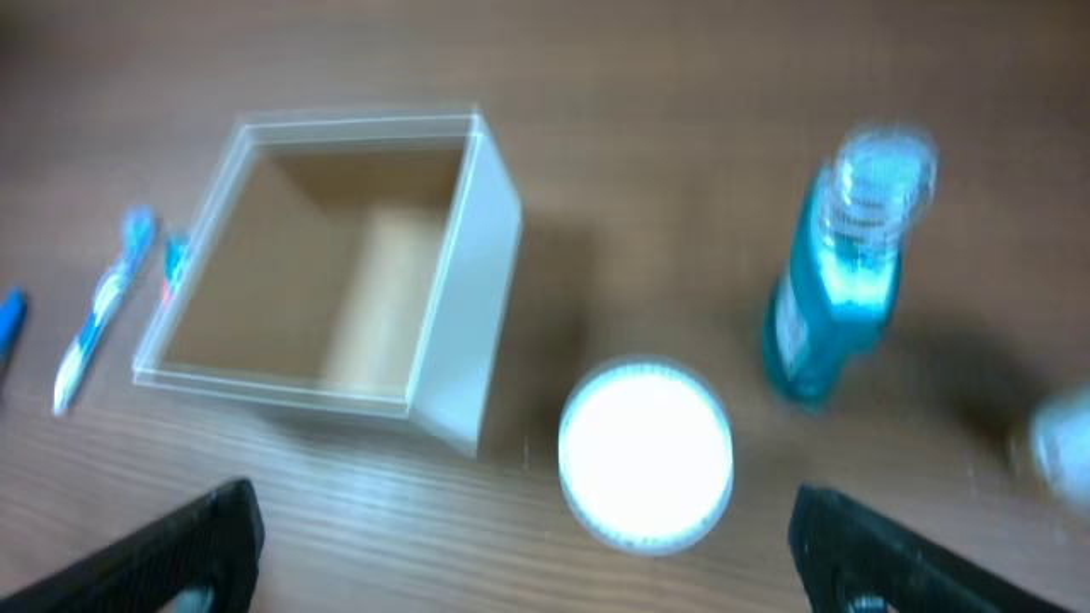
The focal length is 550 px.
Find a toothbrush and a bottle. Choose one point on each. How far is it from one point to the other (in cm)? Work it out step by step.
Toothbrush: at (138, 223), depth ≈ 52.2 cm
Bottle: at (869, 198), depth ≈ 19.3 cm
Offset across the image ≈ 49.9 cm
Depth offset = 52.2 − 19.3 = 32.9 cm
Distance = √(offset across the image² + depth offset²) = √(49.9² + 32.9²) = 59.8 cm
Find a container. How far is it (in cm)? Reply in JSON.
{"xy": [331, 314], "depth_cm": 43.3}
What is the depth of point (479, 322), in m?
0.349
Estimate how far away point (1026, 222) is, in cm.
34.2
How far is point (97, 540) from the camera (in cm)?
39.7
